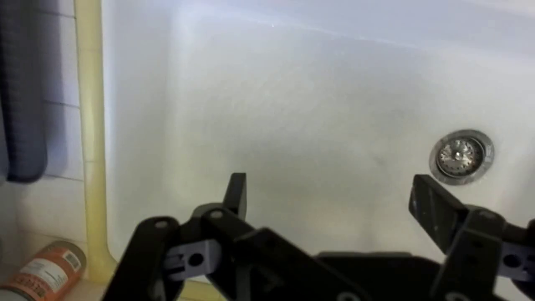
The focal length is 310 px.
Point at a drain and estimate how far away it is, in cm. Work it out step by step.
Location: (461, 157)
Opposite edges: (429, 157), (492, 157)
Span in pixels = 492 - 429 = 63 px
Real span ≈ 11.2 cm
Distance from the camera = focal length · real span / span in pixels = 310 · 11.2 / 63 = 55.1 cm
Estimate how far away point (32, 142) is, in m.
0.36
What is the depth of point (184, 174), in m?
0.62
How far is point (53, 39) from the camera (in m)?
0.36
